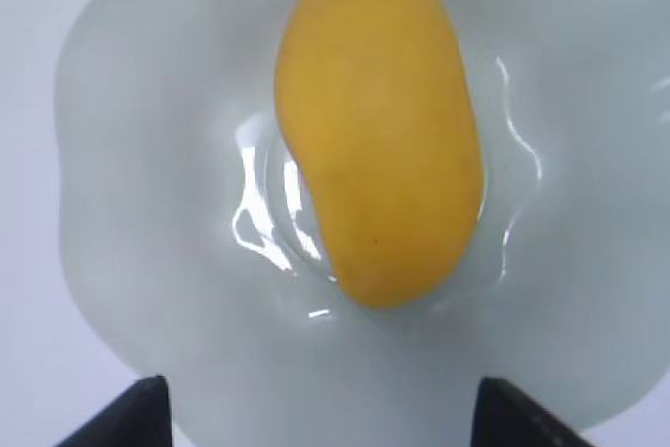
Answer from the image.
Q: I need the distance between the fingertips and the plate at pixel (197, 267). In centimeters, please. Roughly is fine. Just the number.
A: 12
Q: Give me the fingertip distance to the smooth yellow-orange mango. In centimeters, please. Roughly is fine. Just the number.
A: 11
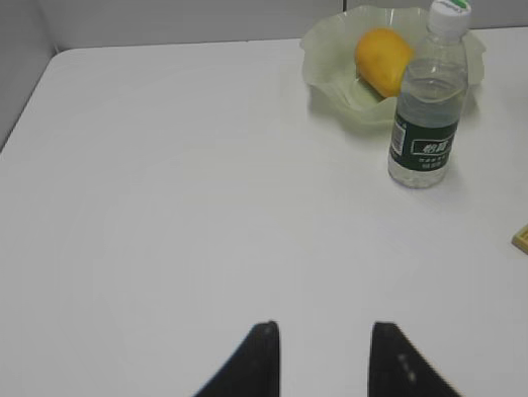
Q: I need the distance between the fingertips and the bottle. In centimeters, please. Roughly is fine. Just the number.
A: 35
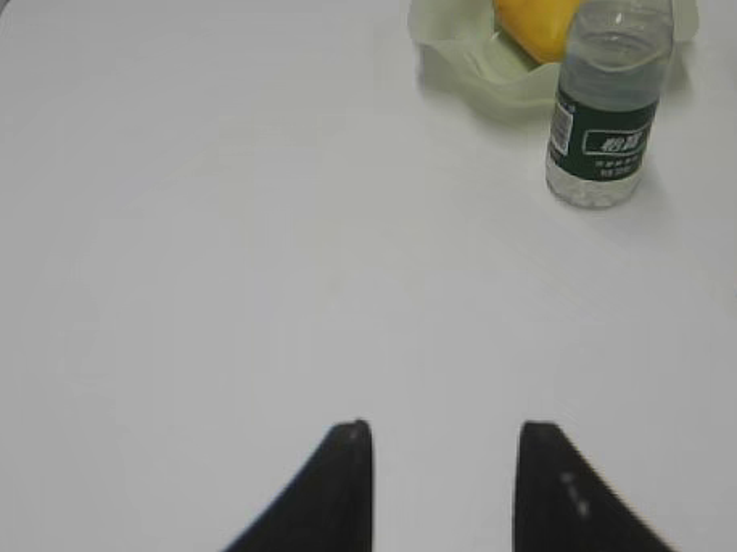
Q: I need the distance between the fingertips and the bottle. In centimeters, please. Roughly is fine. Just the number.
A: 35
